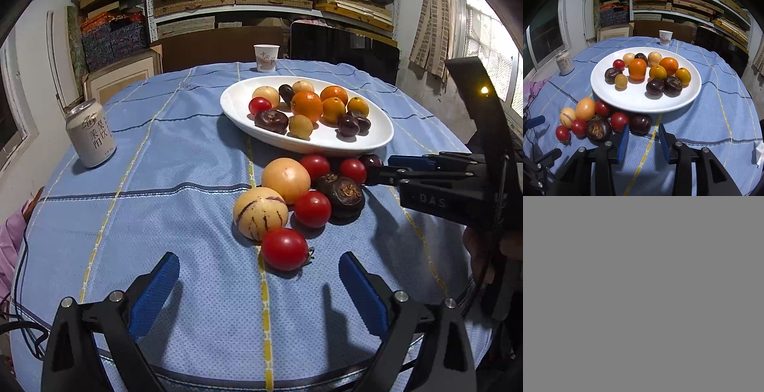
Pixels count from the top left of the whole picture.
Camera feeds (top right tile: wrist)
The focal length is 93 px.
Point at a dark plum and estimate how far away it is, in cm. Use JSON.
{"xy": [641, 122], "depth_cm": 12.6}
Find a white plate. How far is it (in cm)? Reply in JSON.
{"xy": [637, 104], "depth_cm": 16.4}
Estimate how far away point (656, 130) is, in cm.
14.1
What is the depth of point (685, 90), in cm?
18.5
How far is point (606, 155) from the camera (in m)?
0.061
